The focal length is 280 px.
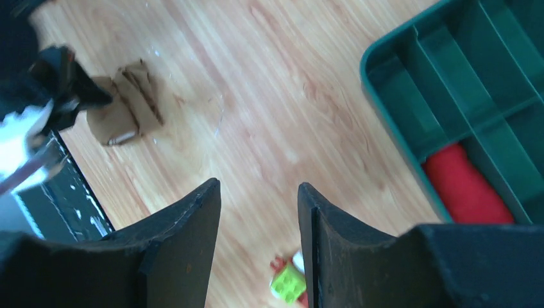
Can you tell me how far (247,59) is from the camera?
36.6cm

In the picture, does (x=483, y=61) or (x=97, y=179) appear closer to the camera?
(x=483, y=61)

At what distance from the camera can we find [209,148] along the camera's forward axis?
385 millimetres

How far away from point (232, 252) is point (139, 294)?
0.346 metres

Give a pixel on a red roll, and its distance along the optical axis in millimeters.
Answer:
(464, 186), 275 millimeters

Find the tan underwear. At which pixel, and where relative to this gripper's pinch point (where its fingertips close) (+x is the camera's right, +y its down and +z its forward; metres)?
(124, 112), offset (-0.197, -0.074, 0.235)

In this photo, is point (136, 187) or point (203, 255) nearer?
point (203, 255)

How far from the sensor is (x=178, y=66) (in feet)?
1.267

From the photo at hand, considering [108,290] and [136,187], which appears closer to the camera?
[108,290]

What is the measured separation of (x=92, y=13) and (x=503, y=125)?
571 millimetres

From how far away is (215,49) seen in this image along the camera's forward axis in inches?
14.73

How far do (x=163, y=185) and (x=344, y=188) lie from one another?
0.256m

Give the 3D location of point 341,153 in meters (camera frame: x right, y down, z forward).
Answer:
(0.092, 0.001, 0.349)

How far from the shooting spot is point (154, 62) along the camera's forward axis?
0.394 m

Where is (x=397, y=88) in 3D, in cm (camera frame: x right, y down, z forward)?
(15.5, -7.7, 33.0)

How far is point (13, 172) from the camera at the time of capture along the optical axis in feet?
0.768

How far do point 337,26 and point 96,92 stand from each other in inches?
12.60

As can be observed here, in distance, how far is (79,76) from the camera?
1.090ft

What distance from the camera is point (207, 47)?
1.234ft
